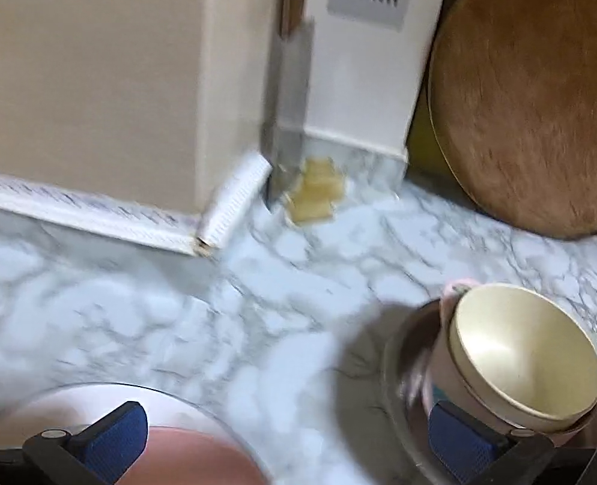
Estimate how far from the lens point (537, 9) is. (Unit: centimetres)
approximately 36.2 cm

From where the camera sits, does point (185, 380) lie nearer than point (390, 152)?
yes

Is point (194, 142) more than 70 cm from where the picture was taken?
no

